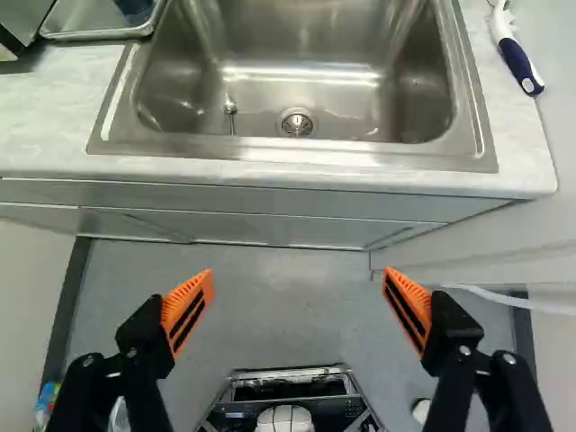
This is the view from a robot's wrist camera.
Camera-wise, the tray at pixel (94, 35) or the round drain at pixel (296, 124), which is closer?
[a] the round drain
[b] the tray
b
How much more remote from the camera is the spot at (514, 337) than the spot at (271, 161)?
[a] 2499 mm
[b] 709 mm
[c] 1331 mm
b
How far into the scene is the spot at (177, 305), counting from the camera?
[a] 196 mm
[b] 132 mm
b
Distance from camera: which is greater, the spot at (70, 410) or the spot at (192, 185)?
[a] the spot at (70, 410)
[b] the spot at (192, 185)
b
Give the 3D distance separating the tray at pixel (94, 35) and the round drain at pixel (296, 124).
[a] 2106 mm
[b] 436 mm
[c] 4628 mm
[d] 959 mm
b
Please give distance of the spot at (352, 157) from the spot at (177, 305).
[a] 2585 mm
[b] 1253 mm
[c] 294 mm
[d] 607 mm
c
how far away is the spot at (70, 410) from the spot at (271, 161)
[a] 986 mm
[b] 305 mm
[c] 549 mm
b
